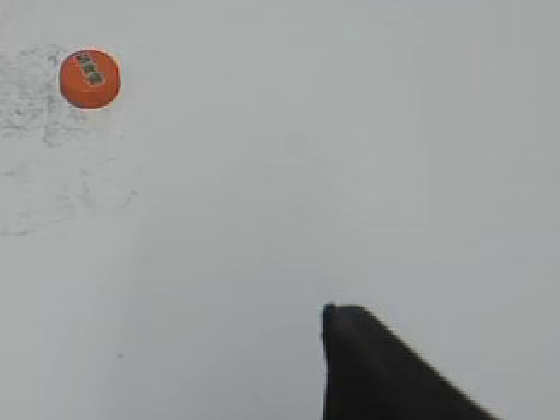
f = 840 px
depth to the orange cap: 0.404 m
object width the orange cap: 0.028 m
